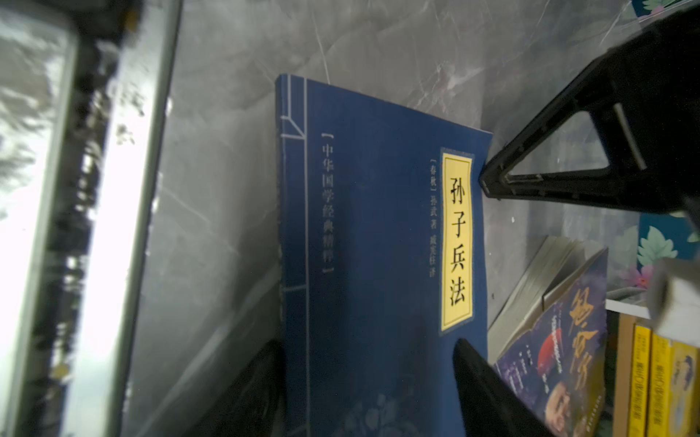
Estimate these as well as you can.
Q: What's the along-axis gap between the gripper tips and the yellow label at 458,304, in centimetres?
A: 4.0 centimetres
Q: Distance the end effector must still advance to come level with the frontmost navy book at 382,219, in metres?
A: 0.034 metres
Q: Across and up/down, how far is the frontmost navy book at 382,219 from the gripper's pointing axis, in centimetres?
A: 0.9 centimetres right, 3.6 centimetres up
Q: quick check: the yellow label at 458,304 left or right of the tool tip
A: right
